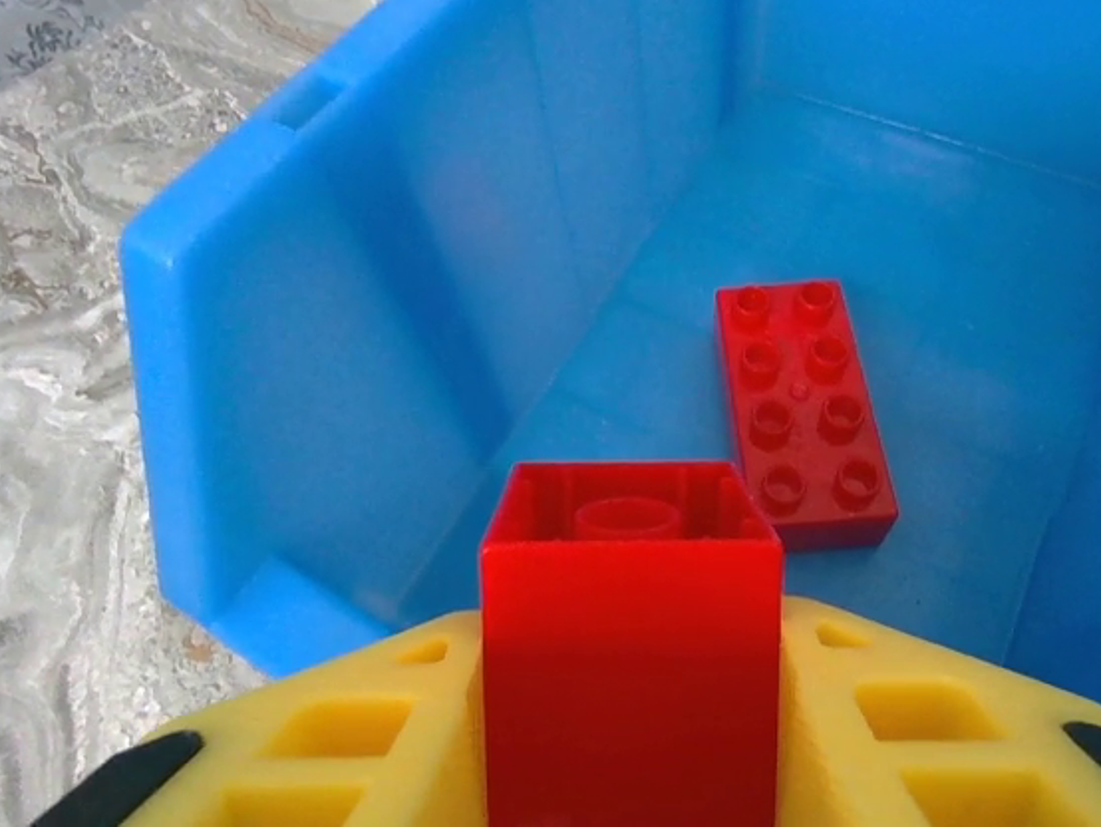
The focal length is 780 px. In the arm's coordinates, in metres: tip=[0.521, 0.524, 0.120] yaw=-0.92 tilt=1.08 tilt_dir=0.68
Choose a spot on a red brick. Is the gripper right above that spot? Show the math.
Red brick: pixel (629, 639)
Spot straight below the gripper: (629, 644)
Offset right in the picture ≈ 0.002 m
Offset up in the picture ≈ -0.004 m
Picture right, in the arm's axes = (cos(yaw), sin(yaw)) = (cos(-0.92), sin(-0.92)) = (0.606, -0.796)
Picture up, in the arm's axes = (-sin(yaw), cos(yaw)) = (0.796, 0.606)
Move = offset right × picture right + offset up × picture up = 0.002 × (0.606, -0.796) + (-0.004) × (0.796, 0.606) = (-0.002, -0.004) m
Goal = tip + move = (0.521, 0.524) + (-0.002, -0.004) = (0.519, 0.520) m
Distance to move = √((-0.002)² + (-0.004)²) = 0.004 m
Lined up (within 0.02 m)? 0.004 < 0.02, so yes
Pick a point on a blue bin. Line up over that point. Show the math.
Blue bin: pixel (281, 330)
Spot straight below the gripper: (629, 644)
Offset right in the picture ≈ -0.048 m
Offset up in the picture ≈ 0.043 m
Picture right, in the arm's axes = (cos(yaw), sin(yaw)) = (cos(-0.92), sin(-0.92)) = (0.606, -0.796)
Picture up, in the arm's axes = (-sin(yaw), cos(yaw)) = (0.796, 0.606)
Move = offset right × picture right + offset up × picture up = -0.048 × (0.606, -0.796) + 0.043 × (0.796, 0.606) = (0.005, 0.064) m
Goal = tip + move = (0.521, 0.524) + (0.005, 0.064) = (0.526, 0.588) m
Distance to move = √(0.005² + 0.064²) = 0.064 m
Lined up to begin with (within 0.02 m)? 0.064 ≥ 0.02, so no
